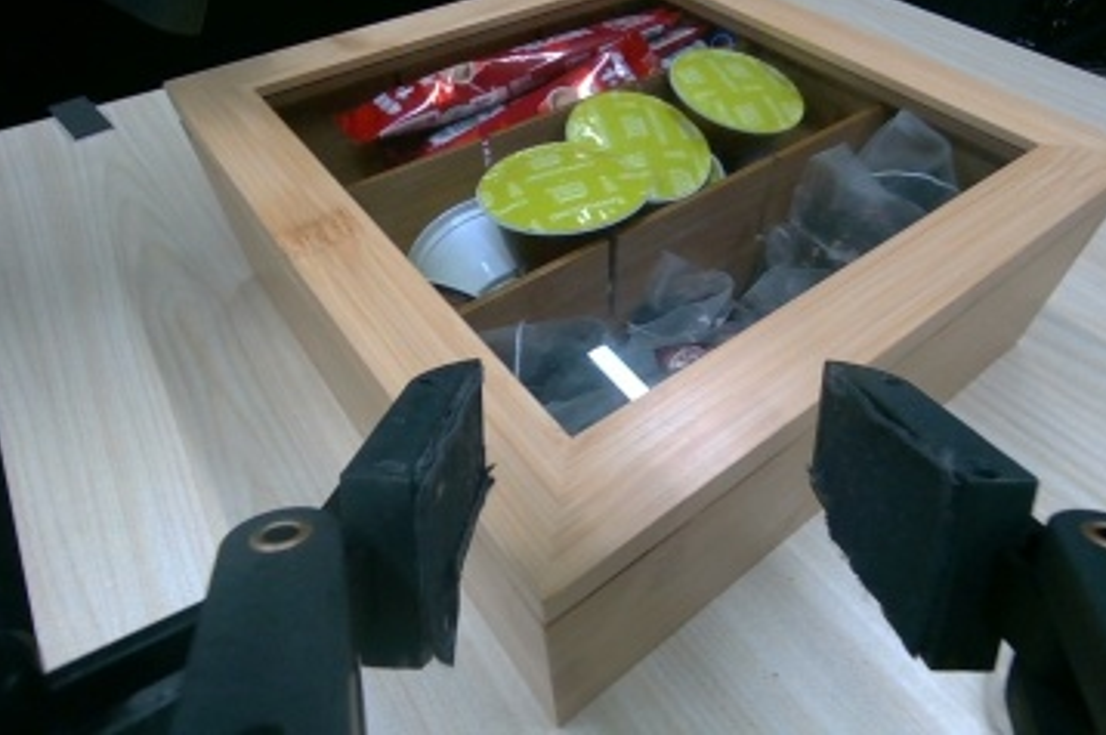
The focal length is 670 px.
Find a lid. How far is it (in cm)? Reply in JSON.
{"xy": [730, 88], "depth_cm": 25.3}
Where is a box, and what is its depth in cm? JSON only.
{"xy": [641, 508], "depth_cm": 12.3}
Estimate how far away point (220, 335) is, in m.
0.271
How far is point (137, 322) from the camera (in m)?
0.275
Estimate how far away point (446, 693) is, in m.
0.182
